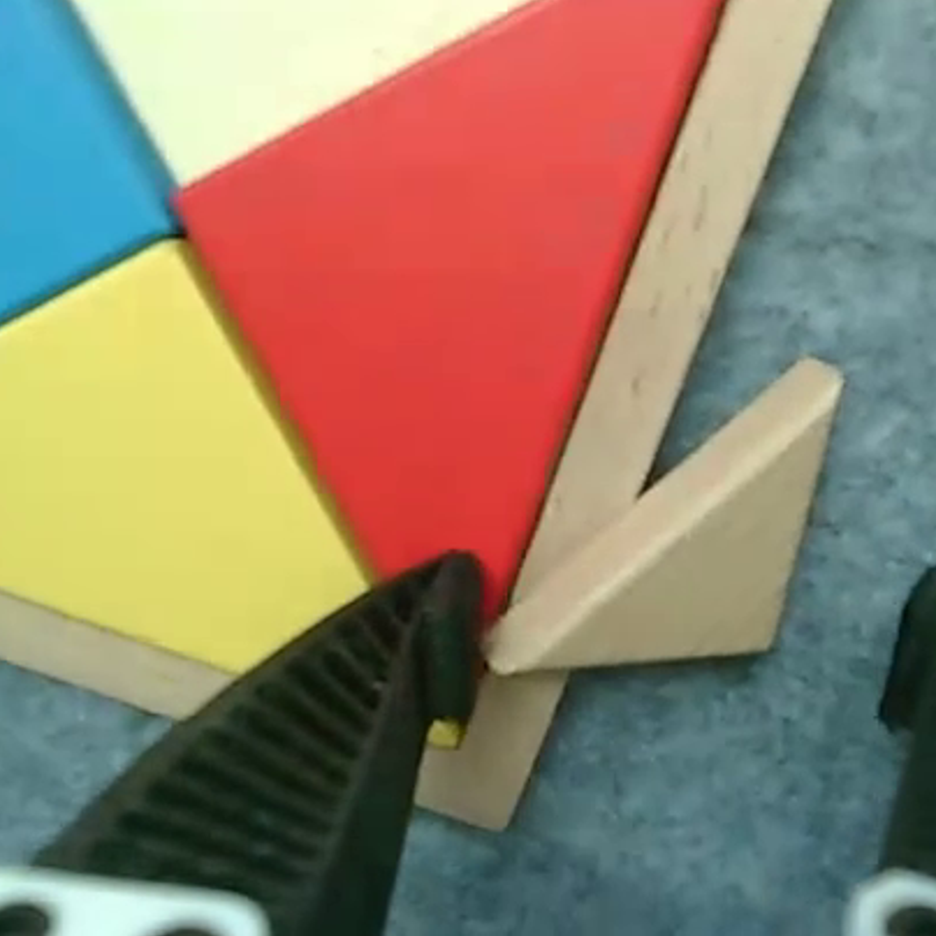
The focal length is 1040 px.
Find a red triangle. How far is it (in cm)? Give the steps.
Position in the image: (464, 244)
Edges: (293, 130), (630, 253)
Apparent size = sqrt((630 - 293)^2 + (253 - 130)^2) = 359 px
Physical size ≈ 3.8 cm
Depth = focal length * physical size / apparent size = 1040 * 3.8 / 359 = 11.0 cm
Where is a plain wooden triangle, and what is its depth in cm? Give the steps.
Position in the image: (682, 547)
Edges: (642, 493), (768, 645)
Apparent size = sqrt((768 - 642)^2 + (645 - 493)^2) = 197 px
Physical size ≈ 2.4 cm
Depth = focal length * physical size / apparent size = 1040 * 2.4 / 197 = 12.7 cm
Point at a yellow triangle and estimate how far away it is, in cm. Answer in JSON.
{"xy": [93, 455], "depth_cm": 12.2}
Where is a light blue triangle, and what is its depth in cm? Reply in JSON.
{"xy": [33, 151], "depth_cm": 11.5}
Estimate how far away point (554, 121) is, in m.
0.109
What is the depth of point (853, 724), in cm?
13.0
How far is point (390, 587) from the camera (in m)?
0.115
